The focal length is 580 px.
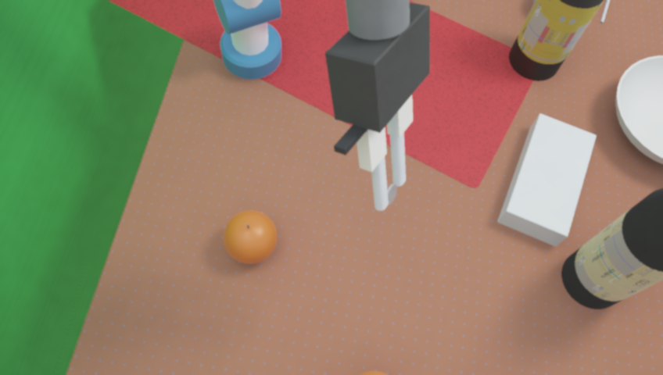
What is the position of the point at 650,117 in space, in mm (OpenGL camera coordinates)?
(459, 101, -828)

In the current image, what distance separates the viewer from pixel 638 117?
2.713ft

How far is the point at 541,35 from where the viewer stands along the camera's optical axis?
77.5cm

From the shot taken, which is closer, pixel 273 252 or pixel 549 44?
pixel 273 252

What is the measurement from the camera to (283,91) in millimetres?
820

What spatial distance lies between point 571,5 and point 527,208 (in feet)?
0.84

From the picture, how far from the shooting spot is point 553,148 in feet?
2.49

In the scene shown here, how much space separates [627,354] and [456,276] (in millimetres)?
216

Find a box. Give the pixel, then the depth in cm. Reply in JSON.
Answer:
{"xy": [547, 180], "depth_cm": 73.6}

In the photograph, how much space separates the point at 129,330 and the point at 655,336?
0.62 metres

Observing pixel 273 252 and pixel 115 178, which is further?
pixel 115 178

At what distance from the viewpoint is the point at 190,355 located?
2.153ft

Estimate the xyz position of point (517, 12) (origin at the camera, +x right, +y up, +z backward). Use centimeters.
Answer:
(29.2, 27.5, -90.7)

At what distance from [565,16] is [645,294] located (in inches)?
14.30

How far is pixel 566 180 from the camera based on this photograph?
29.06 inches

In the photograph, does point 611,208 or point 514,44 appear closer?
point 611,208

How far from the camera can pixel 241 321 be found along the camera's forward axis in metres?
0.68

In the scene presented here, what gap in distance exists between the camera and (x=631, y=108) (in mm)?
829
